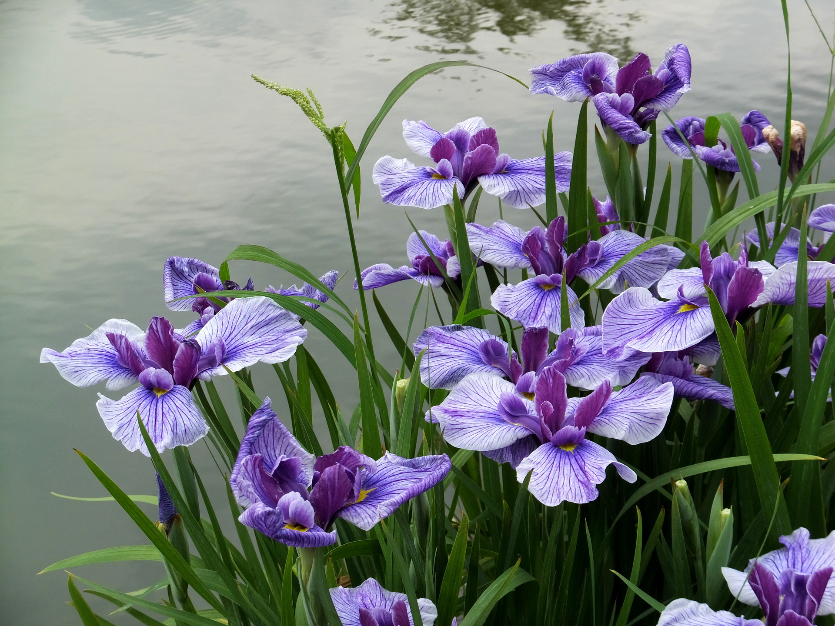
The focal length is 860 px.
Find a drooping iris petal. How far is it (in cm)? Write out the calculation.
Location: (569, 471)
Edge pixels: (516, 477), (631, 470)
Size in the image = sqrt((631 - 516)^2 + (477 - 470)^2) = 115 px
True size ≈ 6.2 cm
Distance from the camera = focal length * true size / size in the image = 860 * 6.2 / 115 = 46.4 cm
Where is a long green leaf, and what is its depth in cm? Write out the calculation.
Location: (108, 557)
Edge pixels: (38, 573), (158, 550)
Size in the image = sqrt((158 - 38)^2 + (573 - 550)^2) = 122 px
True size ≈ 8.6 cm
Distance from the camera = focal length * true size / size in the image = 860 * 8.6 / 122 = 60.6 cm
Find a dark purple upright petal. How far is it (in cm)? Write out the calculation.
Location: (330, 493)
Edge pixels: (319, 525), (341, 466)
Size in the image = sqrt((341 - 319)^2 + (525 - 466)^2) = 63 px
True size ≈ 3.0 cm
Distance from the camera = focal length * true size / size in the image = 860 * 3.0 / 63 = 41.0 cm
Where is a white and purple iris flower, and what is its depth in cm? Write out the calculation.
Location: (174, 366)
Edge pixels: (73, 384), (304, 329)
Size in the image = sqrt((304 - 73)^2 + (384 - 329)^2) = 237 px
True size ≈ 14.2 cm
Distance from the camera = focal length * true size / size in the image = 860 * 14.2 / 237 = 51.5 cm
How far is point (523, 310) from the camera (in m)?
0.591
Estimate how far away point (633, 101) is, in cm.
68.2
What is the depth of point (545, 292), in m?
0.607
